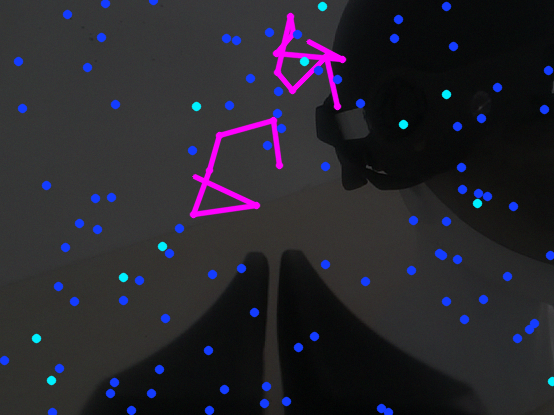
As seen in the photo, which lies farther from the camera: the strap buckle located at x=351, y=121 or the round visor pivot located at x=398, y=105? the strap buckle
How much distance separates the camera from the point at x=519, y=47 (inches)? 8.6 inches
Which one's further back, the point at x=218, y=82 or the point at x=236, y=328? the point at x=218, y=82
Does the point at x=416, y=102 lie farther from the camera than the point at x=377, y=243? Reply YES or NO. NO
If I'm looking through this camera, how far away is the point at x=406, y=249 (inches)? 24.2 inches
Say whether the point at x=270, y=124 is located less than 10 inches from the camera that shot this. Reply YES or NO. NO
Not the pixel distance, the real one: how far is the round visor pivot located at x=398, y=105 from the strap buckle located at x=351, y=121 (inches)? 1.9 inches
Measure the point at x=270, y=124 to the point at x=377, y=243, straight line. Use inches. 10.6 inches
